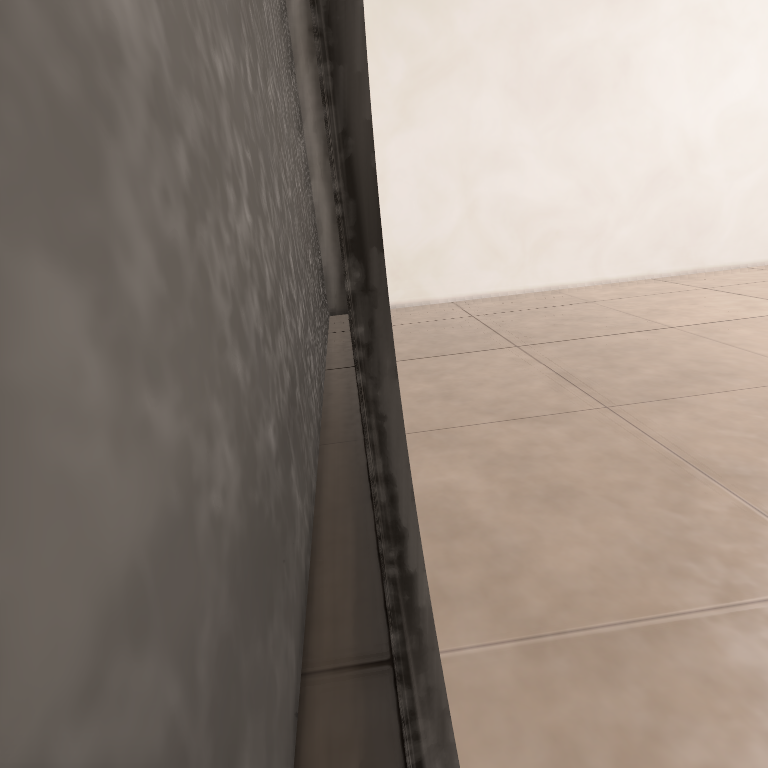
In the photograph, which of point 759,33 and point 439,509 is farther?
point 759,33

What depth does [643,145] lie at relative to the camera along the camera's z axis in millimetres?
2301

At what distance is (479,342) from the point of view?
1665 millimetres

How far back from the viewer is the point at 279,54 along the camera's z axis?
1.273 metres

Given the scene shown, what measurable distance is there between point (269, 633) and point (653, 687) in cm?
37.0

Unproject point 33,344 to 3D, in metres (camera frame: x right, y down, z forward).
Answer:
(-0.109, -0.012, 0.145)

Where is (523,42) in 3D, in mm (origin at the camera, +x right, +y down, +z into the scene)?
(632, -1547, 2108)

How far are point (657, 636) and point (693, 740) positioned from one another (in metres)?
0.107

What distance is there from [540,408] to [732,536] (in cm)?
48.8

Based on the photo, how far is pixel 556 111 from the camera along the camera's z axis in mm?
2213

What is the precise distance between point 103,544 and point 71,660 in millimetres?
37

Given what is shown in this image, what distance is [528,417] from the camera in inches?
41.00

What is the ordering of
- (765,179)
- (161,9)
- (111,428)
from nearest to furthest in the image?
(111,428)
(161,9)
(765,179)

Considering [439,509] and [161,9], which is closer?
[161,9]

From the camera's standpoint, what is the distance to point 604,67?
217.2 centimetres

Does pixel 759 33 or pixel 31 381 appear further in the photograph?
pixel 759 33

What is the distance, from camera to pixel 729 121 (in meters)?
2.302

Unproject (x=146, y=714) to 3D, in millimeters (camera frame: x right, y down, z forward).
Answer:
(-93, 130, 183)

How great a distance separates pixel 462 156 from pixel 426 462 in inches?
72.99

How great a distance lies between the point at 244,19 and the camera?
0.690 metres

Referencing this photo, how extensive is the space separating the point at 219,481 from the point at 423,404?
890 mm

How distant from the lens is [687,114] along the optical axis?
7.459 ft

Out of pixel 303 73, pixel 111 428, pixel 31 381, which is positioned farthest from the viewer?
pixel 303 73
